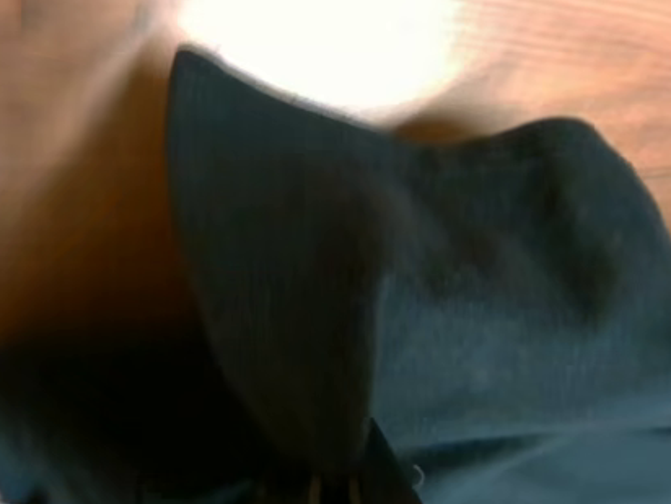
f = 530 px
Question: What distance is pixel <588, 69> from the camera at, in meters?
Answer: 0.230 m.

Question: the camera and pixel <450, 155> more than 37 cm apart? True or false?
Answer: False.

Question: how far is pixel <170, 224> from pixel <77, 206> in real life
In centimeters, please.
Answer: 3.3 cm.

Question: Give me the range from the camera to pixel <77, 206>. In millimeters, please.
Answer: 194 mm.

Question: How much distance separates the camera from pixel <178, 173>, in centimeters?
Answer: 18.5 cm.

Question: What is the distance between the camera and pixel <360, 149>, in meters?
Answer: 0.208 m.

